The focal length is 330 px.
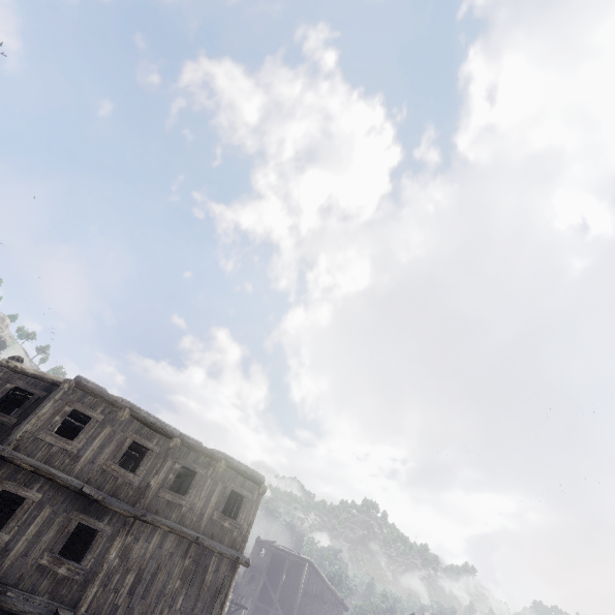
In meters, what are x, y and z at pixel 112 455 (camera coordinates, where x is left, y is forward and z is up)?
(7.02, 11.99, -5.42)

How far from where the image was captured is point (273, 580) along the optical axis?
39925mm

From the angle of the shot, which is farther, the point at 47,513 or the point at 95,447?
the point at 95,447

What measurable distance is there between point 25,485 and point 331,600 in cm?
4222

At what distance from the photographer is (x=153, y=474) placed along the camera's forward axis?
40.8ft

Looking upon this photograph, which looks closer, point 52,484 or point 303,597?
point 52,484

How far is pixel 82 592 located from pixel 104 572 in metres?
0.66

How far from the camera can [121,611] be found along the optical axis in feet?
33.9

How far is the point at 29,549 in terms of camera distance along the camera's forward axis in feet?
32.2

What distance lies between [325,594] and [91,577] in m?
39.6

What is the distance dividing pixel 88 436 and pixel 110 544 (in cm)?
356

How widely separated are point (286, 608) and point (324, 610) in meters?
4.34

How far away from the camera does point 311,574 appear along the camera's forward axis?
40237 millimetres

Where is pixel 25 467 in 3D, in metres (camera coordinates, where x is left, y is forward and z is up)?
(8.78, 10.43, -5.08)

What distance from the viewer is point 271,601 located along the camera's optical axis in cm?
3856

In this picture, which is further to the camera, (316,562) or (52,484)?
(316,562)

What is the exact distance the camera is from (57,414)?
1156 centimetres

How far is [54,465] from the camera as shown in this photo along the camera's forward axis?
1093cm

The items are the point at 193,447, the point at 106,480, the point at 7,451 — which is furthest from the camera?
the point at 193,447

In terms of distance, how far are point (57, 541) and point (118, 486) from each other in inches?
78.8

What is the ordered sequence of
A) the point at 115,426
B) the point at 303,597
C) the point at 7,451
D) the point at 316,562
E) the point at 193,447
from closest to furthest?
the point at 7,451 → the point at 115,426 → the point at 193,447 → the point at 303,597 → the point at 316,562

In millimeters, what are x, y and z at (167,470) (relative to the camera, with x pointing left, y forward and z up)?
(5377, 12802, -6410)

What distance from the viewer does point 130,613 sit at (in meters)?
10.5
